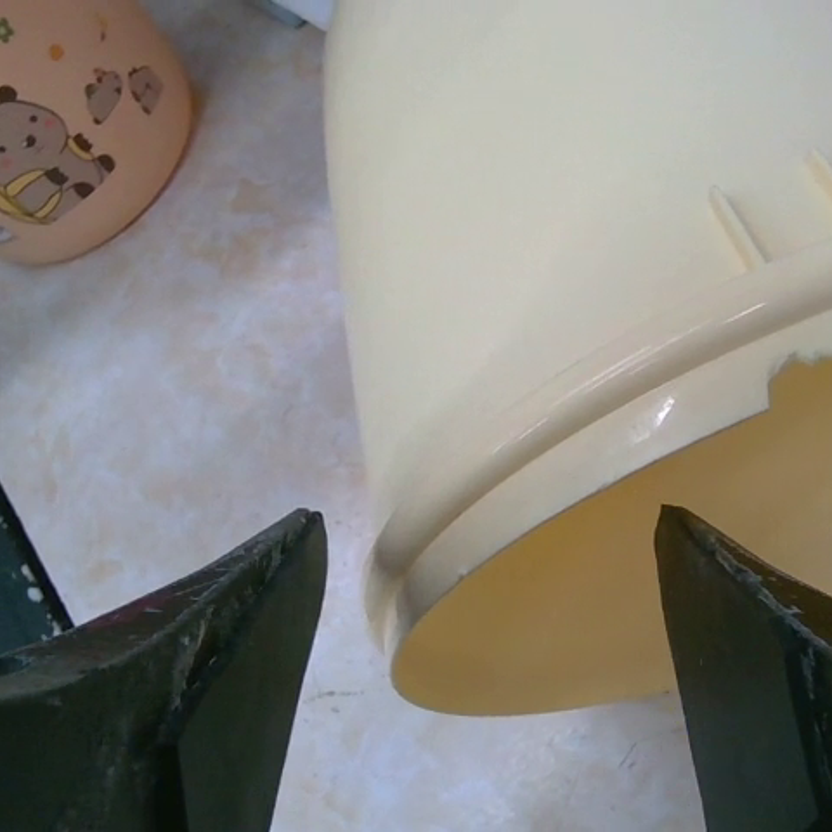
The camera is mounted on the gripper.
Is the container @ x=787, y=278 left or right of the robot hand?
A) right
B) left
A) right

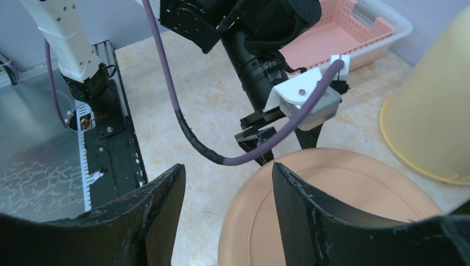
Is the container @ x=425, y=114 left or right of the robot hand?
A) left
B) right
B) right

